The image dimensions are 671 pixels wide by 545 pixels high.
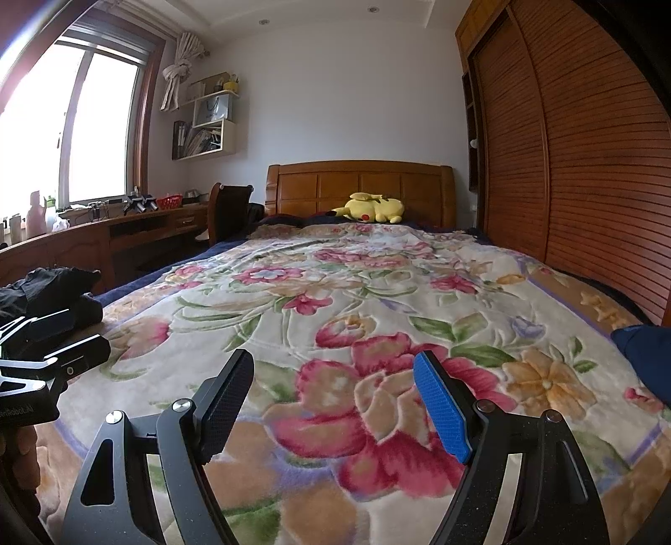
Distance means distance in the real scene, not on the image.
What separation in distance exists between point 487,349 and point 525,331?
110mm

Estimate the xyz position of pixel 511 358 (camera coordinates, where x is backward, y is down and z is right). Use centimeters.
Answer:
(-29.8, 10.4, 25.6)

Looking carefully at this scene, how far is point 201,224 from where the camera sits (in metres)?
1.705

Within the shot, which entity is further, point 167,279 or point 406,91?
point 406,91

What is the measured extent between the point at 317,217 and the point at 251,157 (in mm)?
879

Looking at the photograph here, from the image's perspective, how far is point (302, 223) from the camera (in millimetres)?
1630

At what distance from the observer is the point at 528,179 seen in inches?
34.23

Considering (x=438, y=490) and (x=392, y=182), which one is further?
(x=392, y=182)

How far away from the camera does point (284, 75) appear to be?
1.584 meters

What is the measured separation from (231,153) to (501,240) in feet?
6.805

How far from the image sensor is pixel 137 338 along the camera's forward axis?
0.365 metres

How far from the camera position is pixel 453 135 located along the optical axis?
5.089 ft

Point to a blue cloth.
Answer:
(645, 353)

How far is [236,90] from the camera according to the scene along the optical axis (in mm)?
1607

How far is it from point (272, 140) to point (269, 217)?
68.9 centimetres

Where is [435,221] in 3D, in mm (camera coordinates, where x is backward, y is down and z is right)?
(-1655, -449, 704)

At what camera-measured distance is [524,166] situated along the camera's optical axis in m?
0.879

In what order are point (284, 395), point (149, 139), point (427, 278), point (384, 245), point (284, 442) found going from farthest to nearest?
point (149, 139) → point (384, 245) → point (427, 278) → point (284, 395) → point (284, 442)
